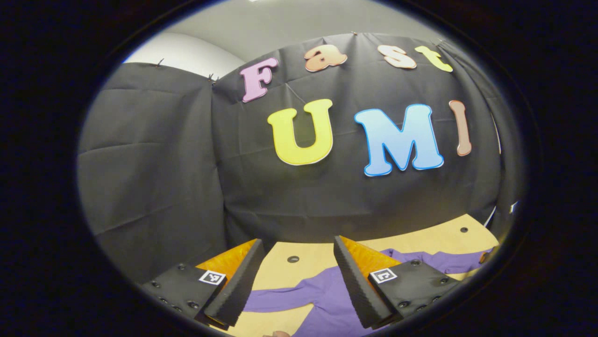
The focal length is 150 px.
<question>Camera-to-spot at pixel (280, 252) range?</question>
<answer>approximately 27.7 inches</answer>
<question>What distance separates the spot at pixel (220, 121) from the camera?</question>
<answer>approximately 39.7 inches</answer>
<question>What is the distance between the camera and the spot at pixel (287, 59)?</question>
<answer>approximately 31.7 inches</answer>
